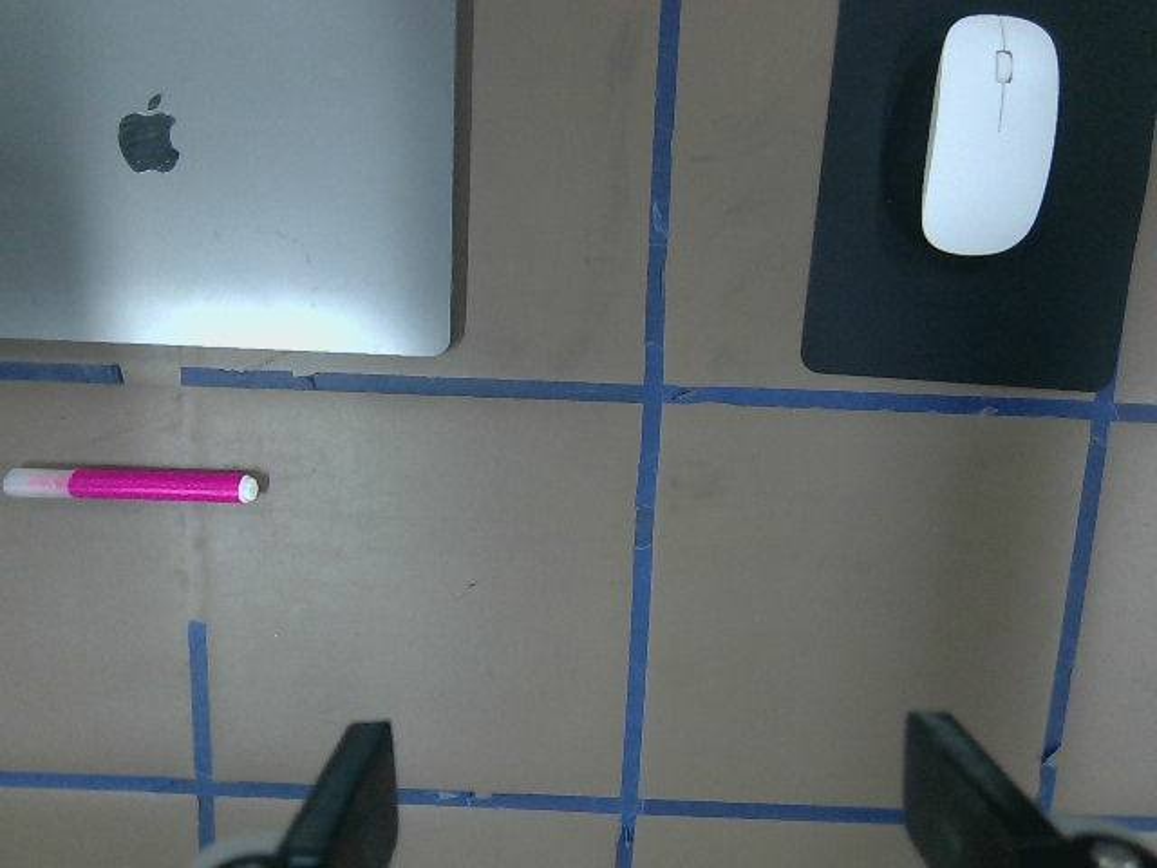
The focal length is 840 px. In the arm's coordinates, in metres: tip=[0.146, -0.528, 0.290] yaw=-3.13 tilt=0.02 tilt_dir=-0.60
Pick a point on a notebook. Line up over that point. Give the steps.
Notebook: at (237, 163)
Going straight down, the gripper lands at: (613, 485)
Offset right in the picture: about -0.184 m
Offset up in the picture: about 0.169 m
Picture right, in the arm's axes = (cos(yaw), sin(yaw)) = (cos(-3.13), sin(-3.13)) = (-1.000, -0.012)
Picture up, in the arm's axes = (-sin(yaw), cos(yaw)) = (0.012, -1.000)
Move = offset right * picture right + offset up * picture up = -0.184 * (-1.000, -0.012) + 0.169 * (0.012, -1.000) = (0.186, -0.167) m
Goal = tip + move = (0.146, -0.528) + (0.186, -0.167) = (0.332, -0.695) m
Distance to move = sqrt(0.186^2 + (-0.167)^2) = 0.250 m
Already lined up (within 0.02 m)? 0.250 >= 0.02, so no
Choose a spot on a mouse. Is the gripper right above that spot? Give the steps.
Mouse: at (989, 132)
Going straight down, the gripper lands at: (613, 485)
Offset right in the picture: about 0.181 m
Offset up in the picture: about 0.172 m
Picture right, in the arm's axes = (cos(yaw), sin(yaw)) = (cos(-3.13), sin(-3.13)) = (-1.000, -0.012)
Picture up, in the arm's axes = (-sin(yaw), cos(yaw)) = (0.012, -1.000)
Move = offset right * picture right + offset up * picture up = 0.181 * (-1.000, -0.012) + 0.172 * (0.012, -1.000) = (-0.179, -0.174) m
Goal = tip + move = (0.146, -0.528) + (-0.179, -0.174) = (-0.033, -0.702) m
Distance to move = sqrt((-0.179)^2 + (-0.174)^2) = 0.250 m
Lined up (within 0.02 m)? 0.250 >= 0.02, so no
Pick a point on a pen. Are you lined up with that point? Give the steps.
Pen: at (132, 485)
Going straight down, the gripper lands at: (613, 485)
Offset right in the picture: about -0.254 m
Offset up in the picture: about 0.007 m
Picture right, in the arm's axes = (cos(yaw), sin(yaw)) = (cos(-3.13), sin(-3.13)) = (-1.000, -0.012)
Picture up, in the arm's axes = (-sin(yaw), cos(yaw)) = (0.012, -1.000)
Move = offset right * picture right + offset up * picture up = -0.254 * (-1.000, -0.012) + 0.007 * (0.012, -1.000) = (0.254, -0.004) m
Goal = tip + move = (0.146, -0.528) + (0.254, -0.004) = (0.400, -0.532) m
Distance to move = sqrt(0.254^2 + (-0.004)^2) = 0.254 m
Lined up (within 0.02 m)? 0.254 >= 0.02, so no
